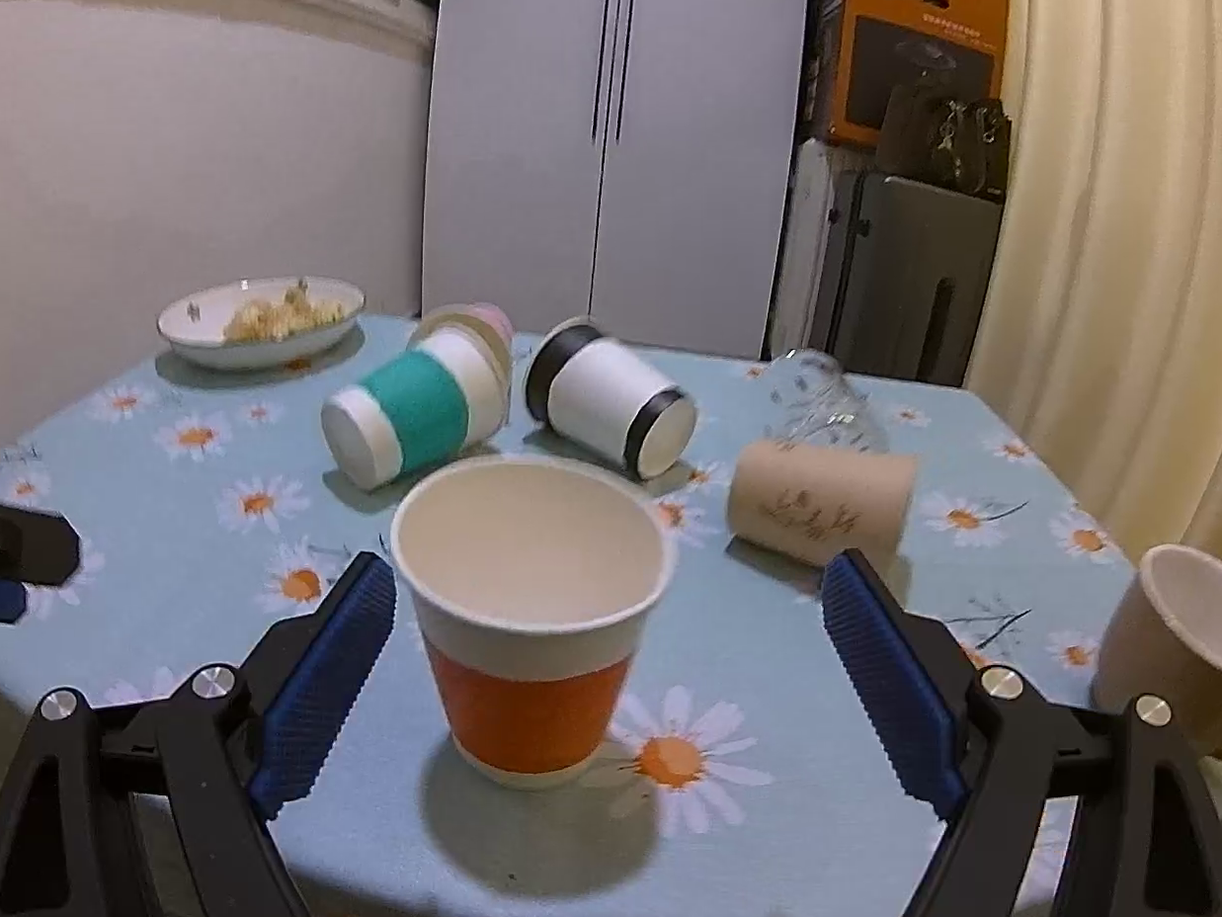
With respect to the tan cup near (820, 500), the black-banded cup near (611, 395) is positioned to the left in the frame.
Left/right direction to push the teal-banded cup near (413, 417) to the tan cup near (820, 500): right.
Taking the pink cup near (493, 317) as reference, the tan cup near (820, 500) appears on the right side in the photo.
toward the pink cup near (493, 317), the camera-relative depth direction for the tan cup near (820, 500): farther
